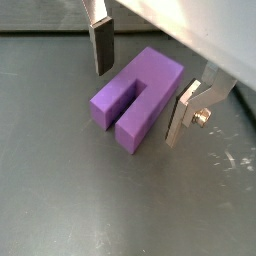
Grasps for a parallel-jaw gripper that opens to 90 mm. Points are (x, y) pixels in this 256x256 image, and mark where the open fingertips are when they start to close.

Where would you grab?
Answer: [[85, 104], [166, 127]]

